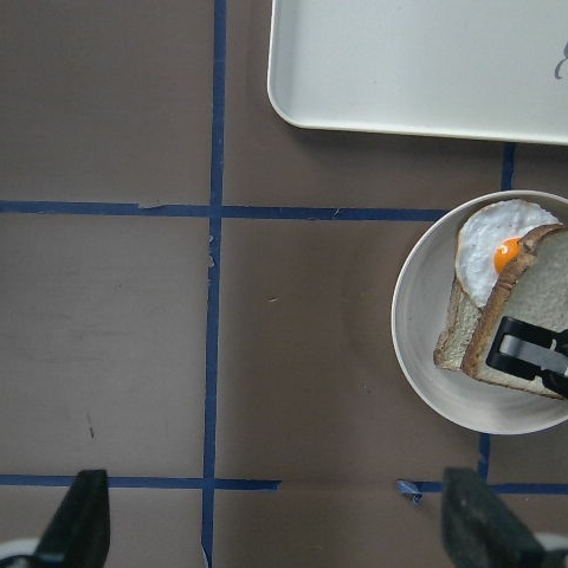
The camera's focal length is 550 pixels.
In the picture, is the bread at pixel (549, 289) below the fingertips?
Nope

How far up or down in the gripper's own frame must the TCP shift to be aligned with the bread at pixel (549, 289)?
Up by 26 millimeters

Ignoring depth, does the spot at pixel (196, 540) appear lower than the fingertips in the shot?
Yep

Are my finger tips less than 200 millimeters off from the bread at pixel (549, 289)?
Nope

